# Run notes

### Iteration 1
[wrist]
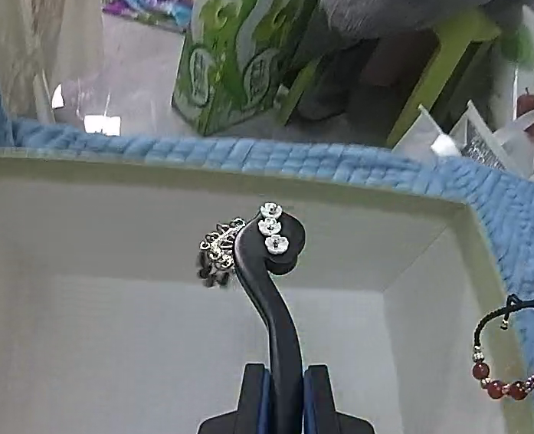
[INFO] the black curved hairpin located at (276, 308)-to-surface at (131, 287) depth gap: 14.2 cm.

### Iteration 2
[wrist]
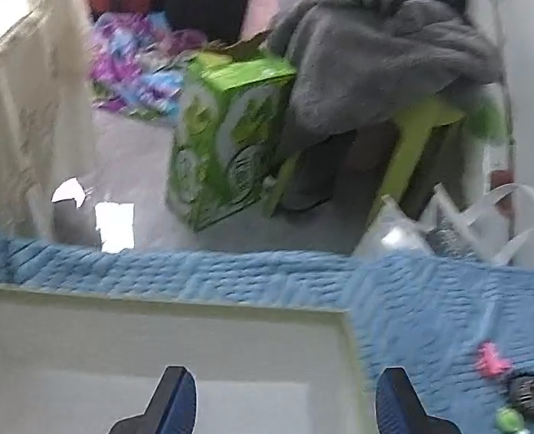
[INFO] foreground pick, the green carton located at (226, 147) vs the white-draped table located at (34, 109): The white-draped table.
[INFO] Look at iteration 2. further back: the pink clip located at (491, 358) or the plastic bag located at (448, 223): The plastic bag.
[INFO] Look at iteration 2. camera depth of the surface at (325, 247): 104.9 cm.
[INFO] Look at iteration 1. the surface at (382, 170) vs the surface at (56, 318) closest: The surface at (56, 318).
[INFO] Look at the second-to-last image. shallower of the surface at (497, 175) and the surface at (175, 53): The surface at (497, 175).
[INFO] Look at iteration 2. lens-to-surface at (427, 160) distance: 82.0 cm.
